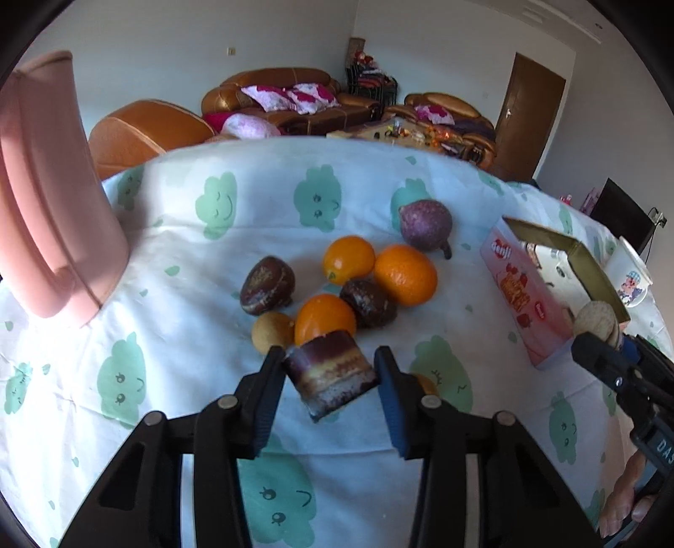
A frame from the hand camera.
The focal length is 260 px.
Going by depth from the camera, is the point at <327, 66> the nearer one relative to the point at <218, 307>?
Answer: No
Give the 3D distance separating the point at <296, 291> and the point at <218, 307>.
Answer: 57 mm
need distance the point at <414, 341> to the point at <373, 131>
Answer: 1820 mm
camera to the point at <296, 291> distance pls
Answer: 185 mm
